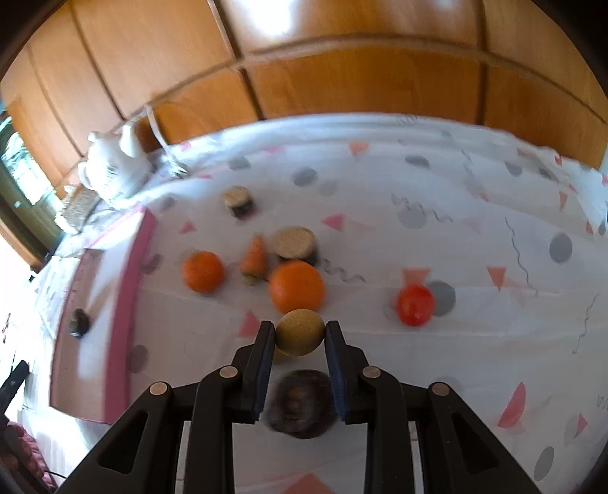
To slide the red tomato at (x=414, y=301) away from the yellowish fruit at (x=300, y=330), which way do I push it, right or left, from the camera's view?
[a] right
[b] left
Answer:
a
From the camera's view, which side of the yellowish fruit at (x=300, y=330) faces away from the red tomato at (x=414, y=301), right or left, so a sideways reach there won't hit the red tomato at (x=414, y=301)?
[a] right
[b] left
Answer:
b
